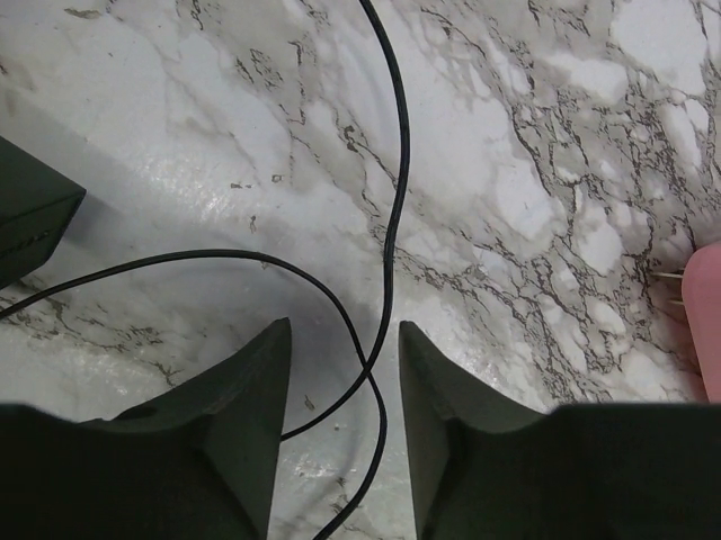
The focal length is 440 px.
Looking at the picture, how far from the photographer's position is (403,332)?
133 millimetres

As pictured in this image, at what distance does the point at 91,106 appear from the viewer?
13.5 centimetres

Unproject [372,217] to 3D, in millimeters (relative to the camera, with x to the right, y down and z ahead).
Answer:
(3, -21, 162)

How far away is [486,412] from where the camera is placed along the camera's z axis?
75 millimetres

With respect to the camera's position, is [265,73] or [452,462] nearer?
[452,462]

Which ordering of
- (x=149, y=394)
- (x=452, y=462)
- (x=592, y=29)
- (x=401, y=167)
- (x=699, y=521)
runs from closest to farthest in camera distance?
(x=699, y=521) → (x=452, y=462) → (x=149, y=394) → (x=401, y=167) → (x=592, y=29)

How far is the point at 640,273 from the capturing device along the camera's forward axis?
198 mm

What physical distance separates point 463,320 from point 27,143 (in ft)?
0.516

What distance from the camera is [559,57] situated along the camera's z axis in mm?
180

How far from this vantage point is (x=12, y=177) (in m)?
0.095

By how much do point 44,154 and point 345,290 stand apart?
0.103 meters

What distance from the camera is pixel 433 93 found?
0.166 metres

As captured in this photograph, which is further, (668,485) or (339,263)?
(339,263)

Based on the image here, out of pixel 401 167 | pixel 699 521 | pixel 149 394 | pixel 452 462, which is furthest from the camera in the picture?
pixel 401 167

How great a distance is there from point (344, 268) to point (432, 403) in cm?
8.4

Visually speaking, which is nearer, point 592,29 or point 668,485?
point 668,485

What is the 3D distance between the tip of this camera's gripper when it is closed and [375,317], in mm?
19

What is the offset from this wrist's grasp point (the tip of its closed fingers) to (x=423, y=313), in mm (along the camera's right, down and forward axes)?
(29, -4, 20)

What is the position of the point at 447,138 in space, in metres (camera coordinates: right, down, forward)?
(0.032, -0.052, 0.168)

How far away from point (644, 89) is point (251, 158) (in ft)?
0.571

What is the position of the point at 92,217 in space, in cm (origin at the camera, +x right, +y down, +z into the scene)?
(-8.5, -1.8, 13.6)

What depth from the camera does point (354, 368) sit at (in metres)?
0.163

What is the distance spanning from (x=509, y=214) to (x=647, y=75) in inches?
3.70

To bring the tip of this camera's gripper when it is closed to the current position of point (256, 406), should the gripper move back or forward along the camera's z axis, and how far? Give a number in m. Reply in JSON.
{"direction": "back", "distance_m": 0.055}

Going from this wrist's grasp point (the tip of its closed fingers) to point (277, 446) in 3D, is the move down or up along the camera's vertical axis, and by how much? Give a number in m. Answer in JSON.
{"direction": "down", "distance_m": 0.027}

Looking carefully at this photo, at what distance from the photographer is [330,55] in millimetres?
154
